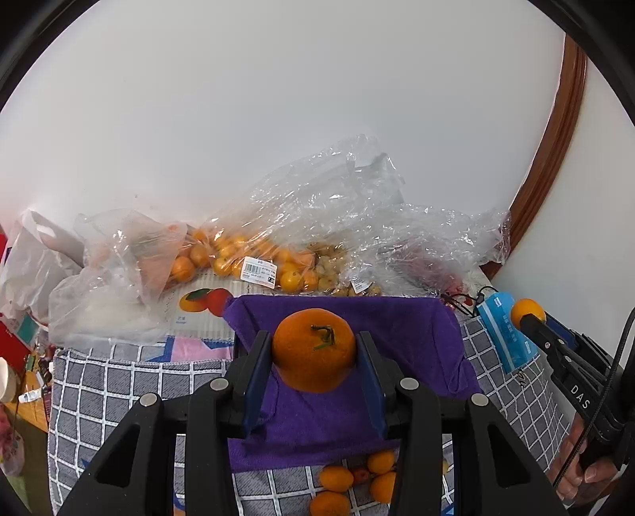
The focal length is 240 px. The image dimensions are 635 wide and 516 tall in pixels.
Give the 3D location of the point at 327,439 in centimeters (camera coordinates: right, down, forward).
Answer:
(1.5, 18.4, 22.9)

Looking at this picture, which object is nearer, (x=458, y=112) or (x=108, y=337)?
(x=108, y=337)

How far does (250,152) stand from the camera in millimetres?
322

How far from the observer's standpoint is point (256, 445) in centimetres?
19.9

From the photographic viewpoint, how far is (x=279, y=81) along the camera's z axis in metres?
0.251

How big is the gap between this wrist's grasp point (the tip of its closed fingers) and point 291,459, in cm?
15.3

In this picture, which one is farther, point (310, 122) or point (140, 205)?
point (140, 205)

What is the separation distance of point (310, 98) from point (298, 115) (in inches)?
1.23

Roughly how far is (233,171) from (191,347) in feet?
0.858

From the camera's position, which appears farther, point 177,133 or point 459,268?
point 459,268

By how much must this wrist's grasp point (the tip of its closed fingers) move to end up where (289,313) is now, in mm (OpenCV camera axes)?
(-32, 15, 190)

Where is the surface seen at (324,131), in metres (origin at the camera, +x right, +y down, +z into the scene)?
(0.017, -0.215, 0.318)

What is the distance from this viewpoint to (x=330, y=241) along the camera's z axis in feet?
1.247

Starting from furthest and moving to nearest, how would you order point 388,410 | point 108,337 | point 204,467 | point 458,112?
point 458,112 > point 108,337 > point 388,410 > point 204,467

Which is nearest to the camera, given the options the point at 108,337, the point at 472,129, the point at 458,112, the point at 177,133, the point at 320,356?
the point at 320,356

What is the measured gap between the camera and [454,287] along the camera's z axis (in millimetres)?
425

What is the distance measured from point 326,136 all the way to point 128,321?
39.7cm

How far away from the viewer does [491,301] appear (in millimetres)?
376

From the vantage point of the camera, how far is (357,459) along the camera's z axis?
0.218m

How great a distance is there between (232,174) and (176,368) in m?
0.289

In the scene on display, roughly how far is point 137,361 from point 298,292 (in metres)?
0.252

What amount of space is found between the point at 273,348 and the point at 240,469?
0.620 ft

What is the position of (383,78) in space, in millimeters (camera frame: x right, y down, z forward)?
(103, -289, 261)

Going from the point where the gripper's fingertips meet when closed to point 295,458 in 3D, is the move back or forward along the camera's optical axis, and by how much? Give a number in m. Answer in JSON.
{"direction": "forward", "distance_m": 0.056}

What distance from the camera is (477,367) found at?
0.331 metres

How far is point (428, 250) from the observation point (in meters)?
0.335

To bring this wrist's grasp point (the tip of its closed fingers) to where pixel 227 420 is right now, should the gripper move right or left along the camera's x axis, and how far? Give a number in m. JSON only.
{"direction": "left", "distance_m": 0.027}
